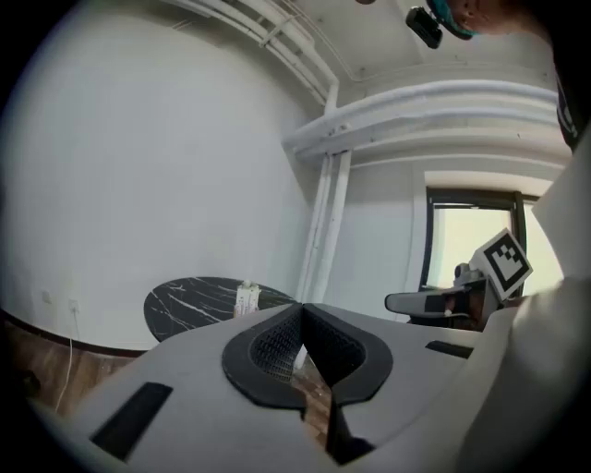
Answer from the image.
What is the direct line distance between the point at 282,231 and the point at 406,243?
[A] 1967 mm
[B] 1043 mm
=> B
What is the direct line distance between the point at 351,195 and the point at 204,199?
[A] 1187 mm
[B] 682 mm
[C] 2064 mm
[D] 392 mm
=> A
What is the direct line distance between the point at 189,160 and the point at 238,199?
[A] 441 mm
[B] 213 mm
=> A
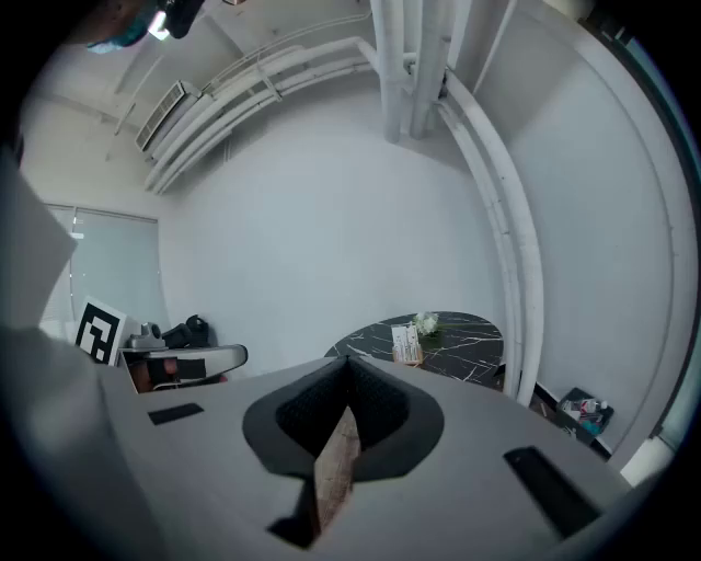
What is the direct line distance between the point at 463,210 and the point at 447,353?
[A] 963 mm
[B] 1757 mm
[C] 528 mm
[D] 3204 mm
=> A
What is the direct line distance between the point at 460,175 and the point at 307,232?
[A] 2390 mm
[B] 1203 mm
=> B
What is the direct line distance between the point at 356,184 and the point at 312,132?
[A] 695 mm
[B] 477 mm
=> A
